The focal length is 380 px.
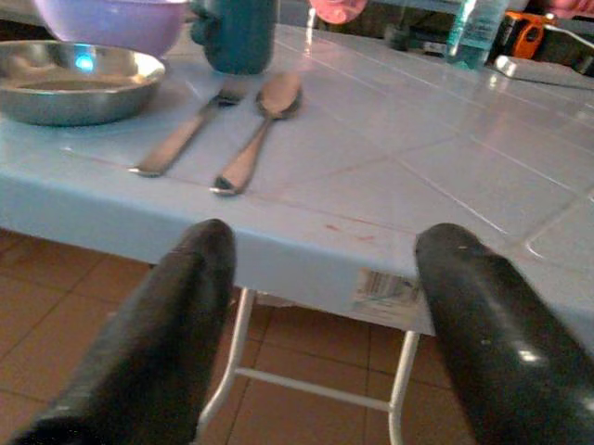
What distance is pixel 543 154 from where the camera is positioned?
307 mm

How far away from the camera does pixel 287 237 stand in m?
0.173

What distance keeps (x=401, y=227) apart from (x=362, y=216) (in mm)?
20

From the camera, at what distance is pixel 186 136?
24.9cm

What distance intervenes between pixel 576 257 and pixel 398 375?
1.967 feet

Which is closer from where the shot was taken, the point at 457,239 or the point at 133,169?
the point at 457,239

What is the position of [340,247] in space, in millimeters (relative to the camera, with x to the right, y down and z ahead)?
(20, 14, 172)

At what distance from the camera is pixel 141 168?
0.206 metres

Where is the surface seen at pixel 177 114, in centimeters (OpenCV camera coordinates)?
(-9.0, -7.8, 28.3)

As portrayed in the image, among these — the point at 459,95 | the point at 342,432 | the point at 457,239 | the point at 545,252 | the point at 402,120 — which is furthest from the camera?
the point at 342,432

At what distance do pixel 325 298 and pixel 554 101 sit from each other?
0.474 m

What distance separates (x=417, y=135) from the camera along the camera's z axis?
30.6 cm

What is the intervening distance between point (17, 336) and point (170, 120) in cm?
94.4

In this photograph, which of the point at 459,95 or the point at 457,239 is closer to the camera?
the point at 457,239

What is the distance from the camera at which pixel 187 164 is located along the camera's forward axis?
220 millimetres

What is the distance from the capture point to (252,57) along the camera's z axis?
1.275 ft

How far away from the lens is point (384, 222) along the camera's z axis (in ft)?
0.636

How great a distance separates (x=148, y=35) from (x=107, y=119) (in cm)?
14.8

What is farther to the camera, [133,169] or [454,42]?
[454,42]

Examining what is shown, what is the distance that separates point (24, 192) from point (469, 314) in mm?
202

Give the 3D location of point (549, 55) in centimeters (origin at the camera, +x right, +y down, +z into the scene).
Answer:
(44.9, -28.8, 66.6)

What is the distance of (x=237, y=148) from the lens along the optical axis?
0.245 m

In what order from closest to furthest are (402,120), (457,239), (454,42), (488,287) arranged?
(488,287) < (457,239) < (402,120) < (454,42)
